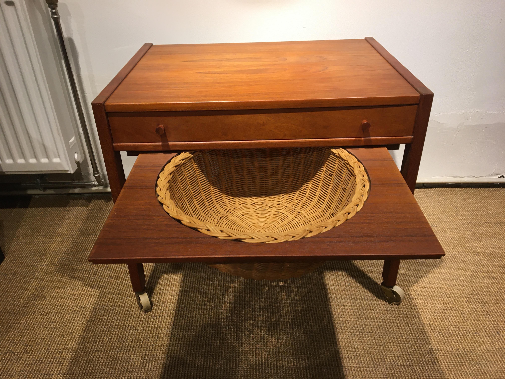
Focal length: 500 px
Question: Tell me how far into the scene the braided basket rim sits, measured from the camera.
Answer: 0.730 m

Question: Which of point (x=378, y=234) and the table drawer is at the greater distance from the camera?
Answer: the table drawer

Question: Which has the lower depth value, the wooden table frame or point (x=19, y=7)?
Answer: the wooden table frame

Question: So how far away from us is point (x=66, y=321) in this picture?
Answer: 1.061 m

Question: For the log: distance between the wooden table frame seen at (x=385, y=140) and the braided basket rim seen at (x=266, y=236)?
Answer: 0.342 m

